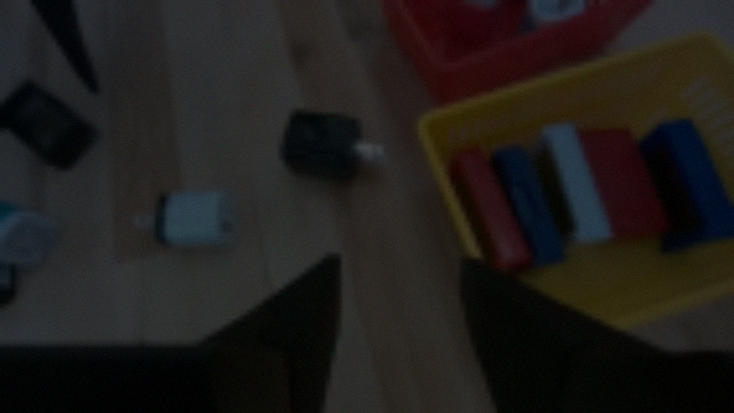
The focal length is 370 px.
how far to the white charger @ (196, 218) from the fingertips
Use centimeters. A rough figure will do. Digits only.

13

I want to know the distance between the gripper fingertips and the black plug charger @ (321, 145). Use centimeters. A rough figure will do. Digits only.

11

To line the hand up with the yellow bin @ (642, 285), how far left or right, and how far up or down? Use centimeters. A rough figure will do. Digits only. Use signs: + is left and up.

[-13, -5]

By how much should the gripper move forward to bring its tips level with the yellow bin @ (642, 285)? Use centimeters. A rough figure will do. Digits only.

7

